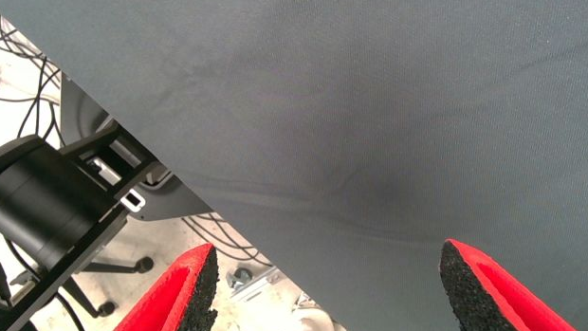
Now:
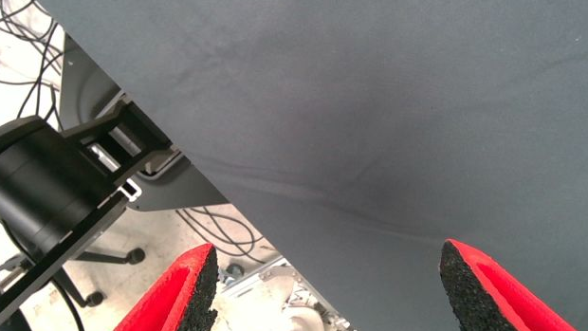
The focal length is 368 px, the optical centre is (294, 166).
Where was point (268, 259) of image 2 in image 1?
hidden
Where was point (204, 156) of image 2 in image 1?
[190, 172]
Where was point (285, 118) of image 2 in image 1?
[266, 131]
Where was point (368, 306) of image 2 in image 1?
[362, 311]
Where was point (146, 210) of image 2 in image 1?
[151, 219]
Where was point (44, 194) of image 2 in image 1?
[44, 212]
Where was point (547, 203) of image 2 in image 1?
[532, 203]
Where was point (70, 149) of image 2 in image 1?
[69, 166]
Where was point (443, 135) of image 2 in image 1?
[423, 140]
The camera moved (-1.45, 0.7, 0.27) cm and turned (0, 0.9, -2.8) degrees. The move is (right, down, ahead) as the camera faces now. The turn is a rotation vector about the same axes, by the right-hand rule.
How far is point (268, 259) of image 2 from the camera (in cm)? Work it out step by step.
In image 1: hidden, so can't triangulate
Depth ≈ 145.8 cm
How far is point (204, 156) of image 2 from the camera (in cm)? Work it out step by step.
In image 1: (190, 172)
Lens distortion: small
Without the rotation = (190, 172) rotated by (0, -0.9, 2.8) degrees = (184, 167)
Shift in x = 184 - 204 = -20 px
Pixels from centre = 184 - 294 = -110 px
Depth = (focal length × move right - pixels from centre × move ahead) / shift = (368 × (-1.45) - (-110) × 0.27) / (-20) = (-533.6 - (-29.7)) / (-20) = -503.9 / (-20) = 25.2 cm
